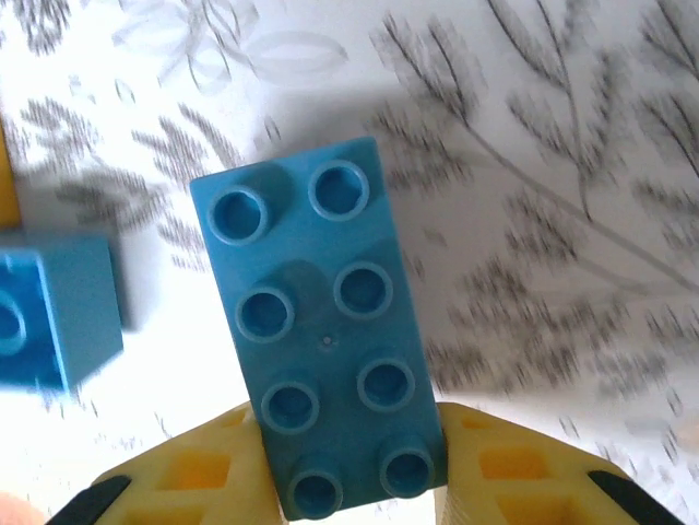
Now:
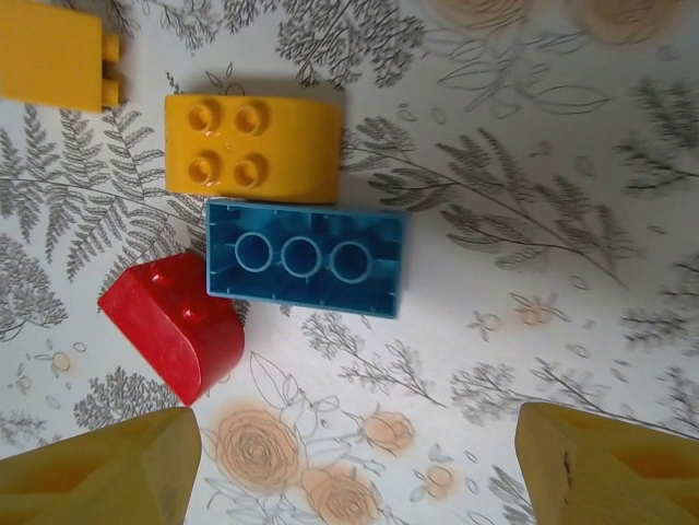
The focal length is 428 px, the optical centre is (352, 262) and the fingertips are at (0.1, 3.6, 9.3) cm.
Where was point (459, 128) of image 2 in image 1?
[154, 107]
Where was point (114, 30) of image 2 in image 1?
out of view
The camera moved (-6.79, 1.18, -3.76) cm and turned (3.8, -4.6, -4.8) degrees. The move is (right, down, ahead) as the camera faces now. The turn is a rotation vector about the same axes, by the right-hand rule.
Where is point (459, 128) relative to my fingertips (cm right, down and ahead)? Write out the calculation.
In image 1: (154, 107)
Lens distortion: small
Without the rotation = (154, 107) rotated by (-3.8, 4.6, 4.8) degrees = (210, 129)
Parallax in x = 210 - 459 = -249 px
Pixels from centre = 210 - 352 = -142 px
Depth = (focal length * move right - pixels from centre * move ahead) / parallax = (428 * (-6.79) - (-142) * (-3.76)) / (-249) = (-2906.12 - 533.92) / (-249) = -3440.04 / (-249) = 13.8 cm
Right of the camera = (x - centre x) * depth / focal length = (459 - 352) * 13.8 / 428 = 3.5 cm
Down from the camera = (y - centre y) * depth / focal length = (128 - 262) * 13.8 / 428 = -4.3 cm
Offset = (right, down, depth) - fingertips = (3.5, -4.3, 13.8) - (0.1, 3.6, 9.3) = (3.4, -7.9, 4.5) cm
Would closing now pinch that exact spot? no
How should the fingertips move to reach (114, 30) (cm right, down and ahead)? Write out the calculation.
In image 1: out of view, so can't triangulate
Estimated depth: about 15.6 cm
Right of the camera: about -8.8 cm
Down from the camera: about -8.6 cm
Offset = (right, down, depth) - fingertips = (-8.8, -8.6, 15.6) - (0.1, 3.6, 9.3) = (-8.9, -12.2, 6.3) cm
Would closing now pinch that exact spot? no
